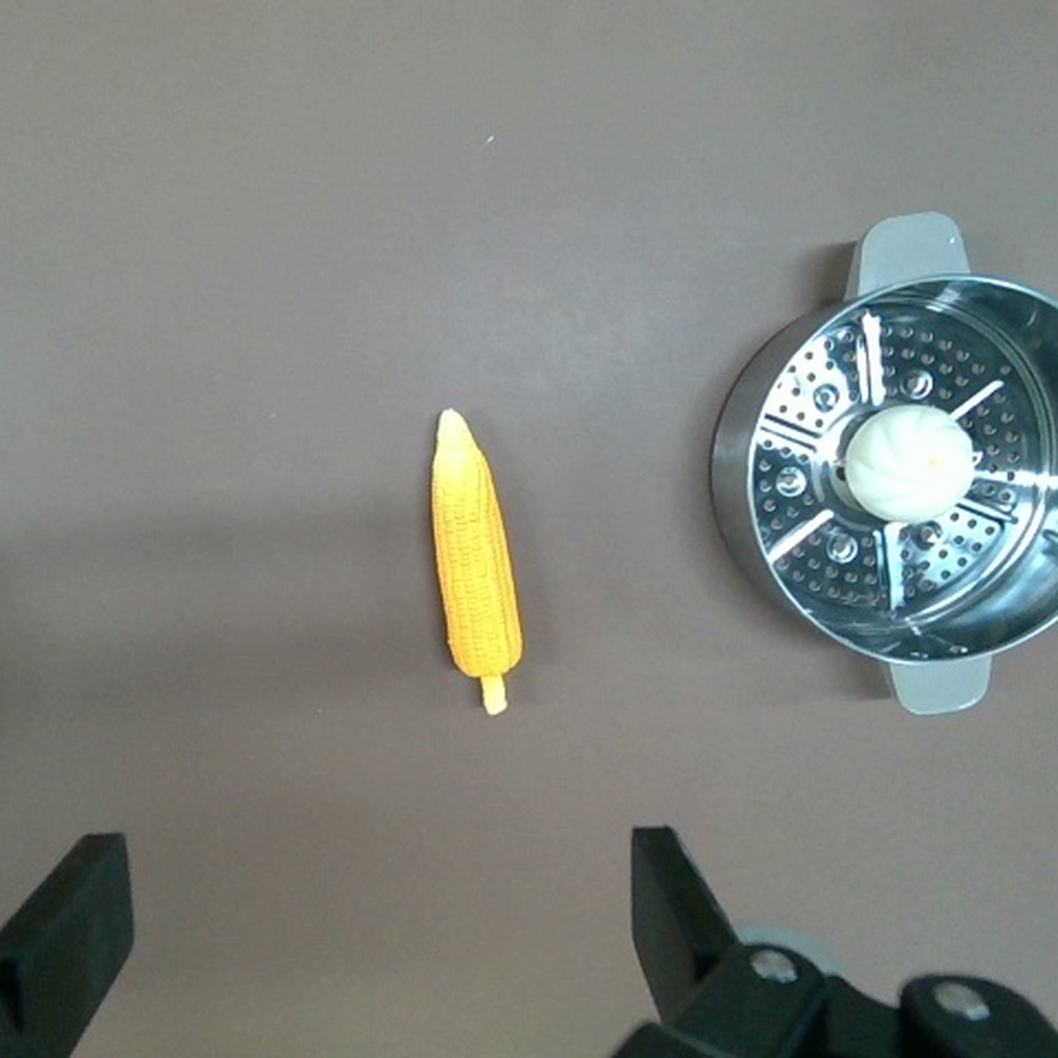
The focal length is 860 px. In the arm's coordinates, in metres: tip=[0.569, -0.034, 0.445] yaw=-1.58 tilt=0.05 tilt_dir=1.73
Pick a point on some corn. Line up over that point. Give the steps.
Corn: pixel (470, 545)
Where the gripper would land: (444, 548)
Offset right in the image ≈ 0.017 m
Offset up in the image ≈ 0.003 m
Image right, in the arm's axes = (cos(yaw), sin(yaw)) = (cos(-1.58), sin(-1.58)) = (-0.009, -1.000)
Image up, in the arm's axes = (-sin(yaw), cos(yaw)) = (1.000, -0.009)
Move = offset right · image right + offset up · image up = 0.017 · (-0.009, -1.000) + 0.003 · (1.000, -0.009) = (0.003, -0.017) m
Goal = tip + move = (0.569, -0.034) + (0.003, -0.017) = (0.572, -0.051) m
Length of the move = √(0.003² + (-0.017)²) = 0.017 m
Lined up before moving (within 0.02 m)? 0.017 < 0.02, so yes
